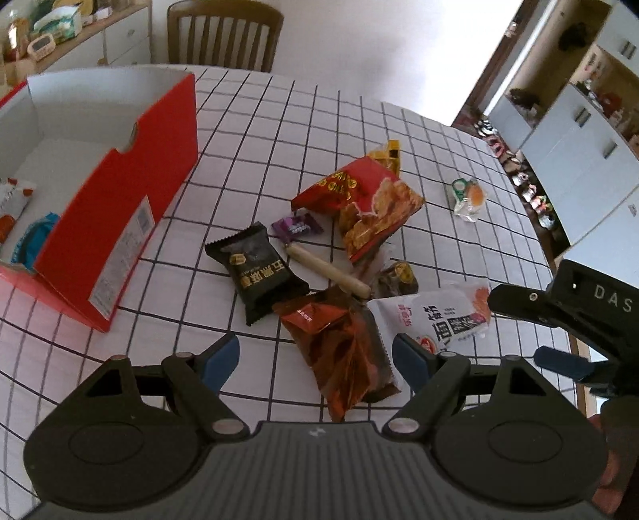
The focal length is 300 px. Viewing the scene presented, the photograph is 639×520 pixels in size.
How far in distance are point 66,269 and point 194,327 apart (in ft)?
0.348

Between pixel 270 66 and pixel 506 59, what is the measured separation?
245.7 centimetres

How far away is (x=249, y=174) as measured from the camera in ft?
0.958

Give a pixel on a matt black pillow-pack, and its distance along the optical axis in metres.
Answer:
(260,272), 0.213 metres

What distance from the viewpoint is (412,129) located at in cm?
41.8

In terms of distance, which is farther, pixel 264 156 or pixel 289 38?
pixel 289 38

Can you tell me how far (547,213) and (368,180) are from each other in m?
2.168

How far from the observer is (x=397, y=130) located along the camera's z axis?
1.327 feet

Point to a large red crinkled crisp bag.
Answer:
(368, 208)

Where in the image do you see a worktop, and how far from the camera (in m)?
(360, 120), 0.392 m

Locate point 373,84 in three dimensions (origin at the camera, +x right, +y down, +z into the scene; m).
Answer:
(0.216, -0.685, 0.965)

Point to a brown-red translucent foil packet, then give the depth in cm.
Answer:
[344,352], 17.3 cm

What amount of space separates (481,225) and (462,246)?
61 mm

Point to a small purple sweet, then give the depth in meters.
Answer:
(298, 226), 0.260 meters

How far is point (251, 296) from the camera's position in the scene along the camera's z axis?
20.6 centimetres

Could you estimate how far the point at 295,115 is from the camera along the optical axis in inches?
14.33

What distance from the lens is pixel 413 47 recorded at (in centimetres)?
80.8

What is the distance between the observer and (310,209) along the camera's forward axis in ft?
0.886

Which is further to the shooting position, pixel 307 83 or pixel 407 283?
pixel 307 83

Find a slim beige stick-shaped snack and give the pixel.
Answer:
[328,272]

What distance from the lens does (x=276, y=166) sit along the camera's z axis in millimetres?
307

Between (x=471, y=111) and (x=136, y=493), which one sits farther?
(x=471, y=111)

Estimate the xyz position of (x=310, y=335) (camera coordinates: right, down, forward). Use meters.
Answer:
(-0.003, 0.041, 0.176)
